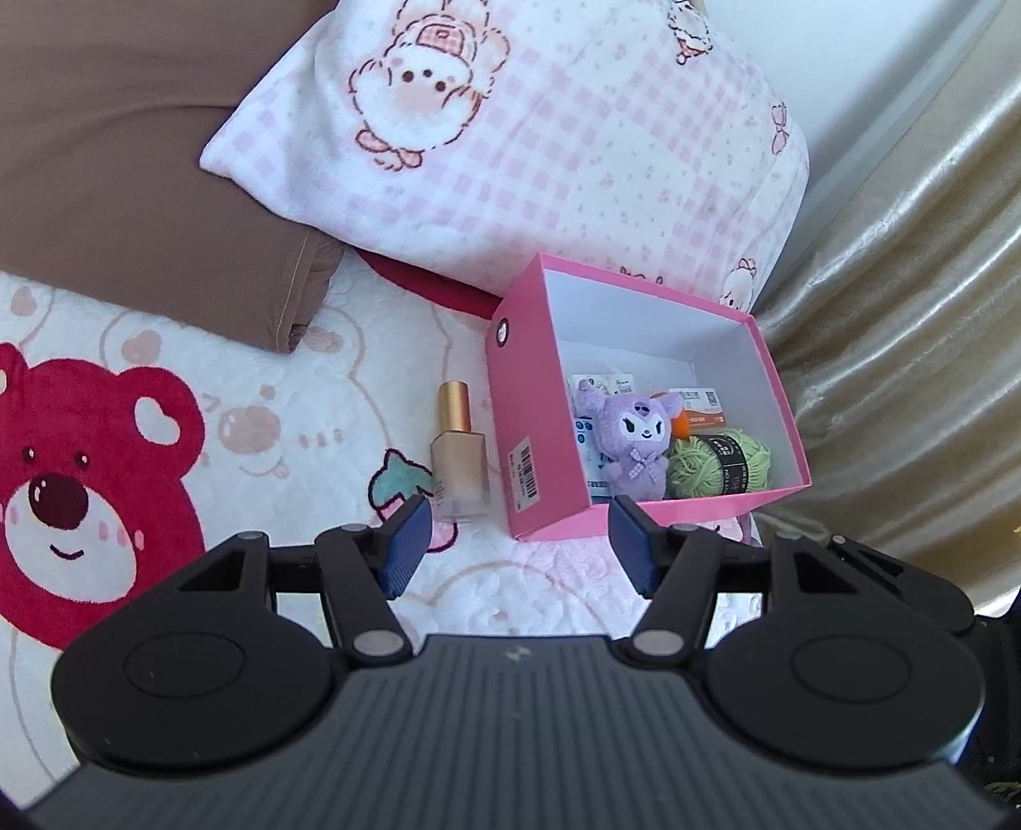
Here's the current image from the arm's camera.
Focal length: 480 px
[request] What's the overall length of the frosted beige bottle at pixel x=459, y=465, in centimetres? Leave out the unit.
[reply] 11.1
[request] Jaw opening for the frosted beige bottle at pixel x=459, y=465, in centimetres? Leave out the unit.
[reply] 4.1
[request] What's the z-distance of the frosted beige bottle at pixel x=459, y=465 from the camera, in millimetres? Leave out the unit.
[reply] 344
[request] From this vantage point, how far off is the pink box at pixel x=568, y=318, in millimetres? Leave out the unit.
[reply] 450
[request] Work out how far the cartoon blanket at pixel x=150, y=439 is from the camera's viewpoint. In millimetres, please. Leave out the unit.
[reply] 261
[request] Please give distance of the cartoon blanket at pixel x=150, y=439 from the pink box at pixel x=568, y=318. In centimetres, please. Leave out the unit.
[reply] 37.4
